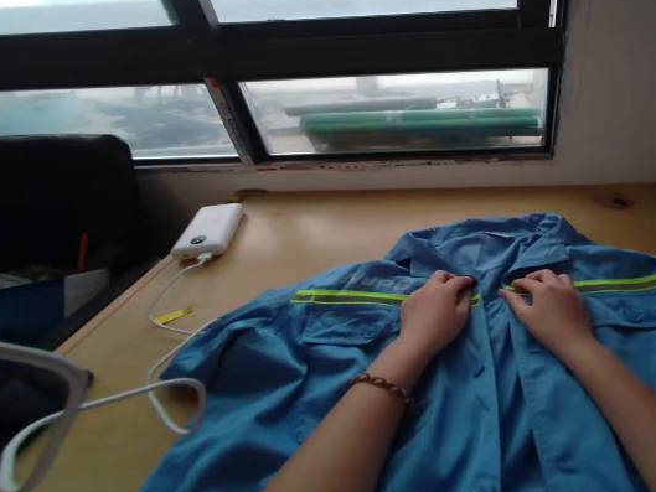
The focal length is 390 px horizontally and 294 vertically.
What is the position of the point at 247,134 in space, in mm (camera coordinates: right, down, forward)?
(-149, -272, 751)

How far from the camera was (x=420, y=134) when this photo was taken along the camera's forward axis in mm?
706

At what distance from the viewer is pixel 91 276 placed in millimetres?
930

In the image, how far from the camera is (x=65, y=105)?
1270 millimetres

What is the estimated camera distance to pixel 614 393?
1.050 feet

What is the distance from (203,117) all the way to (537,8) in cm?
86.6

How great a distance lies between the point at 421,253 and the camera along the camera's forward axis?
536 millimetres

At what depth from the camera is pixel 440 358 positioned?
16.64 inches

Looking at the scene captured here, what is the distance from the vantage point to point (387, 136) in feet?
2.40

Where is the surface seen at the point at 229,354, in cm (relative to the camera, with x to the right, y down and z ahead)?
(-8.3, 12.9, 46.6)

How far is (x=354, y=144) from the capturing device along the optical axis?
780 millimetres

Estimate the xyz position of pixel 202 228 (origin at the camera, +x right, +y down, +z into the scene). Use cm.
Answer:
(-19.1, -4.6, 72.7)

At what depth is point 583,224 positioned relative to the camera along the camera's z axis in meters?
0.56
